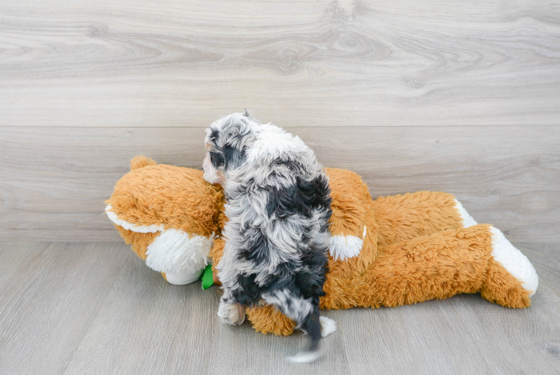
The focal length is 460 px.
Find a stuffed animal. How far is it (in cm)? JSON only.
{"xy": [359, 242], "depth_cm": 67.7}
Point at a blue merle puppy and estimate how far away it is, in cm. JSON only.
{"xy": [271, 222], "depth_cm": 59.8}
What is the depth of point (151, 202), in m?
0.692
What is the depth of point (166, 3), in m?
0.752
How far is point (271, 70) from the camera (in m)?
0.780
